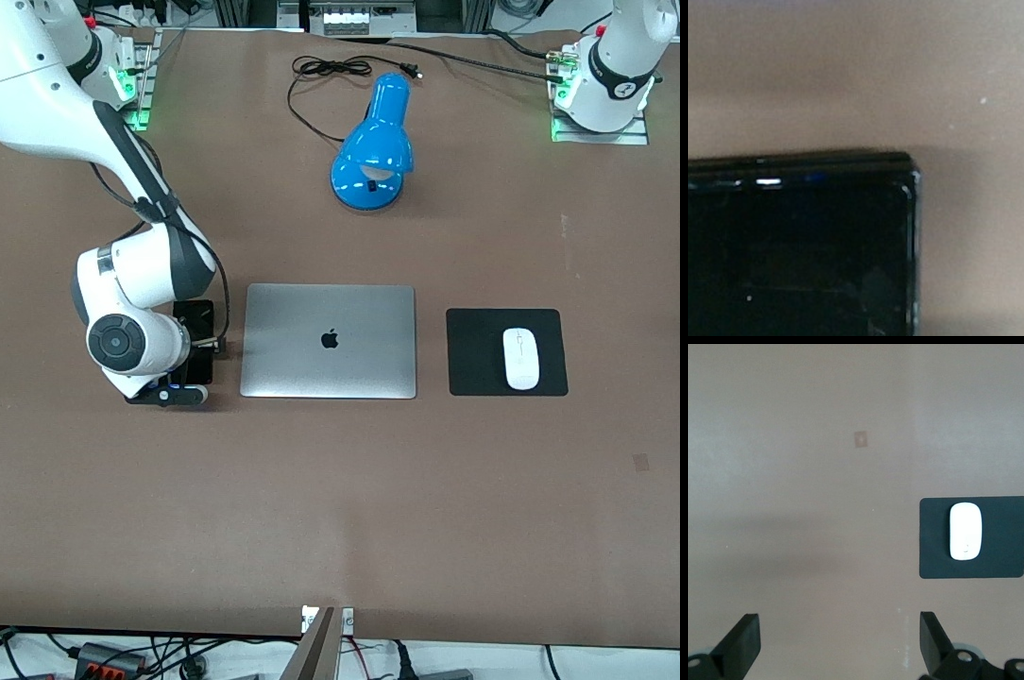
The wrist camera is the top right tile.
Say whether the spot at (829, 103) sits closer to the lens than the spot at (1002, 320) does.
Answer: Yes.
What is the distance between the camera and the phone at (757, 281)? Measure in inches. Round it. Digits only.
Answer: 5
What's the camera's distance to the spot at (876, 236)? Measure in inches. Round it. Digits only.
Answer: 5
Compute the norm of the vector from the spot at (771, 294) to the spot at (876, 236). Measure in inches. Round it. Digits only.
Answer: 1
